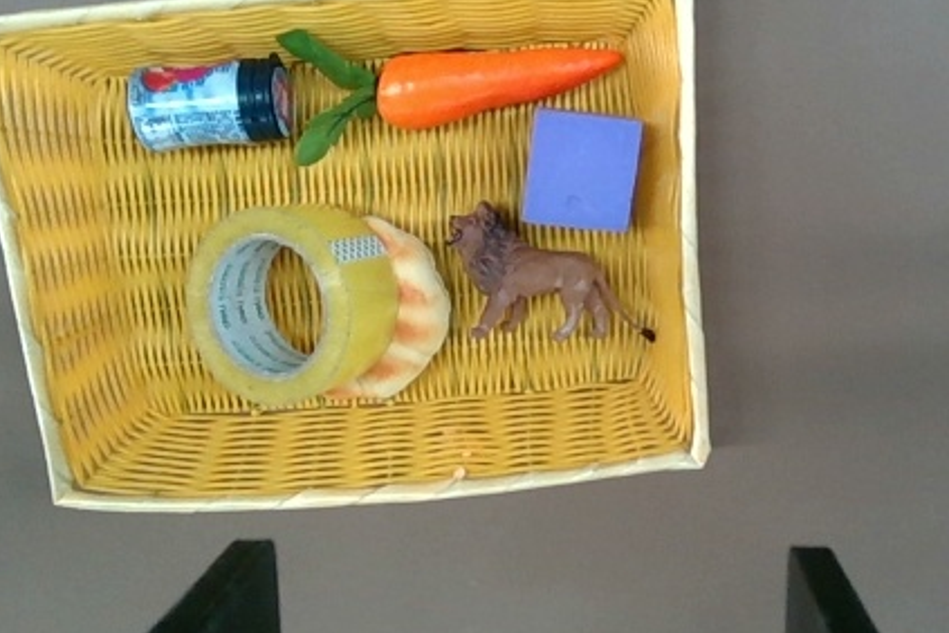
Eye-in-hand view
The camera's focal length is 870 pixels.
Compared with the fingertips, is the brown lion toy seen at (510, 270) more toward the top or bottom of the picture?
Top
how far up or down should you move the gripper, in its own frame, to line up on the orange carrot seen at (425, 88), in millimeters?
Up 112 mm
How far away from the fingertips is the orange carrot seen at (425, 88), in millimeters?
372 mm
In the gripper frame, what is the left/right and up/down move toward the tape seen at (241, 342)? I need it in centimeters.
Left 19.4 cm; down 3.3 cm
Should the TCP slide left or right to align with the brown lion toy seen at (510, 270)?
Left
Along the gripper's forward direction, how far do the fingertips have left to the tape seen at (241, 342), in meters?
0.341 m
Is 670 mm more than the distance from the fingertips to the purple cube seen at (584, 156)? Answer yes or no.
Yes
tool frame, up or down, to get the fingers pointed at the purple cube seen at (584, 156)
Up
